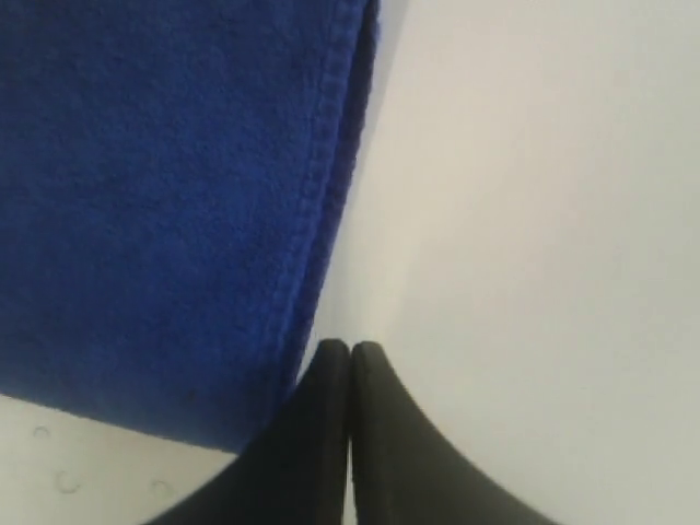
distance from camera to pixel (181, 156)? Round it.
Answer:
approximately 14 cm
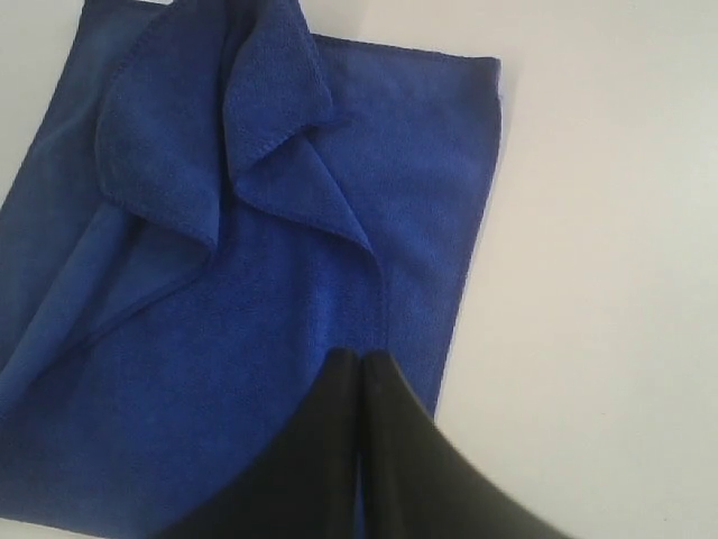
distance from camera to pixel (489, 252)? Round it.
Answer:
approximately 31 cm
